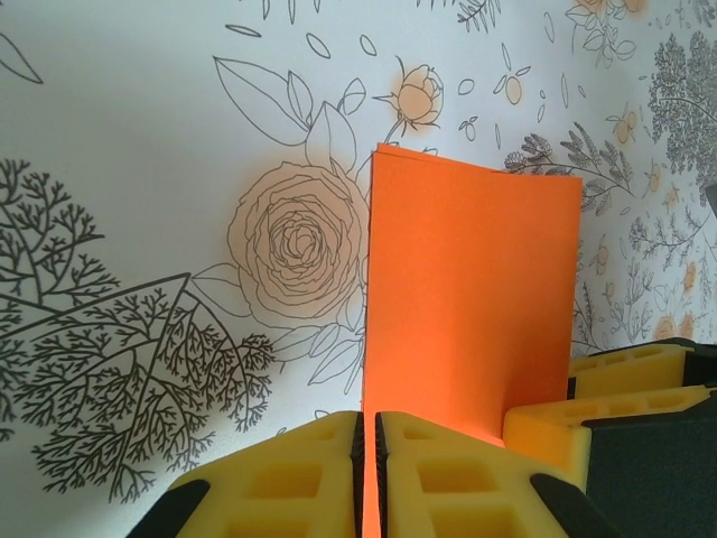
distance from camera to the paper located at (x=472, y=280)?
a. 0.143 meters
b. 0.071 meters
a
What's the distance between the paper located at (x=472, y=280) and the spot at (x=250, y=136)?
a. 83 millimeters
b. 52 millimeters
a
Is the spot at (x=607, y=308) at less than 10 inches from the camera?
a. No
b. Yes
b
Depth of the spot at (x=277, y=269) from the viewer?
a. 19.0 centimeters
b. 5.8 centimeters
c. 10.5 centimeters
c
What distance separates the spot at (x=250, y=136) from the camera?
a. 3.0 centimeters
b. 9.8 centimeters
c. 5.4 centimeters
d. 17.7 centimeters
b
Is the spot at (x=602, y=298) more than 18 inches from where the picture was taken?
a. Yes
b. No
b
